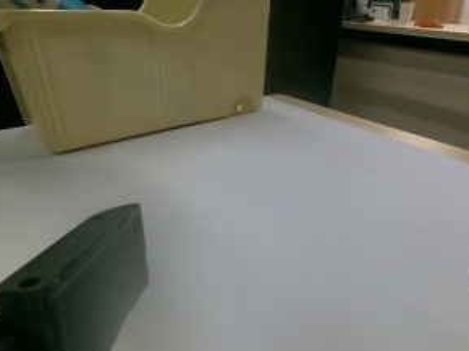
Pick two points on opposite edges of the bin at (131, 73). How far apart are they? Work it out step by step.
Actual size ≈ 33.6 cm
Edge pixels: (7, 76), (264, 76)
Apparent size = 264 - 7 = 257 px
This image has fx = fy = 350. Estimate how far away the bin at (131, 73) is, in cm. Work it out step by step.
Depth = focal length · actual size / apparent size = 350 · 33.6 / 257 = 45.8 cm
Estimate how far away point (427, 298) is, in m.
0.23
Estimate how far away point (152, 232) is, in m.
0.29
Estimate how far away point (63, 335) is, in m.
0.06
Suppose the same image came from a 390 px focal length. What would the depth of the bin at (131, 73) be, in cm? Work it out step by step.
Depth = focal length · actual size / apparent size = 390 · 33.6 / 257 = 51.0 cm
